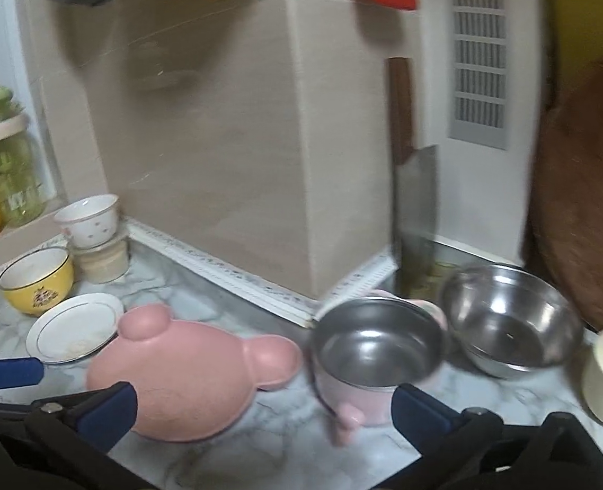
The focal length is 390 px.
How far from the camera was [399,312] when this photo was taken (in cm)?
38.6

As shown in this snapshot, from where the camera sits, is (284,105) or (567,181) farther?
(567,181)

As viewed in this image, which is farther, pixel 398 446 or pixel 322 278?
pixel 322 278

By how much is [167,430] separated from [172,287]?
273 millimetres

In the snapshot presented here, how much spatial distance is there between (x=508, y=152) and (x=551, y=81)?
116mm

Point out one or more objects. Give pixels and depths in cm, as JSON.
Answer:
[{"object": "pink-sided steel bowl", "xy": [375, 352], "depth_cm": 38.6}]

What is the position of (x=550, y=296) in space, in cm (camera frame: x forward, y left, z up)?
(41.4, -30.9, -5.3)

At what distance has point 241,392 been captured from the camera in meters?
0.366

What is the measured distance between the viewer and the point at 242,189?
0.399 m

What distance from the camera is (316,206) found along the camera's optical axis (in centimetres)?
35.4

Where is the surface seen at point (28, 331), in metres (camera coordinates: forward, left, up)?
(0.489, 0.416, -0.122)

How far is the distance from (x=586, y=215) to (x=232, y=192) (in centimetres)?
40.8

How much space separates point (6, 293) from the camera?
18.11 inches

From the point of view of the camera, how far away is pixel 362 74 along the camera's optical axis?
1.165 ft

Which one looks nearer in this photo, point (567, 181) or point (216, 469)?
point (216, 469)

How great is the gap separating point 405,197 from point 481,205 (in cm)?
12.1

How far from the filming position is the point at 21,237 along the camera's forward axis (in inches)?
21.84

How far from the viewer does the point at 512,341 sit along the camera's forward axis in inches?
16.50
